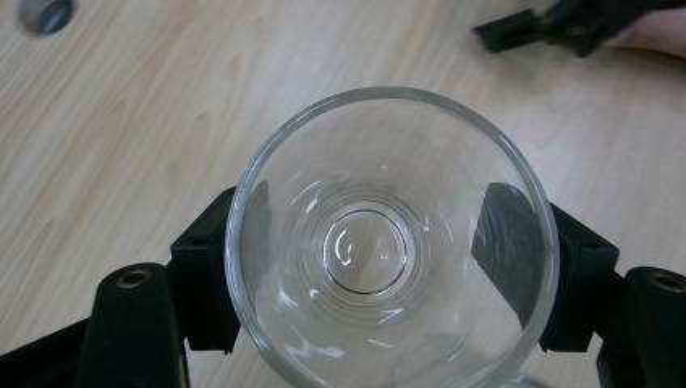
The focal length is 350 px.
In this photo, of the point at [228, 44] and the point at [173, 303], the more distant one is the point at [228, 44].
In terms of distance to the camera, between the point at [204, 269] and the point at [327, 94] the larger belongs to the point at [327, 94].
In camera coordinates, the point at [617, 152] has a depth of 23 centimeters.
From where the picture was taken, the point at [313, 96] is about 25 centimeters away.
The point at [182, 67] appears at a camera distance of 27 centimeters.
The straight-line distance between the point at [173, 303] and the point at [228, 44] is 25 centimeters.
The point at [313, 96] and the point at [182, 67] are 10 centimeters apart.
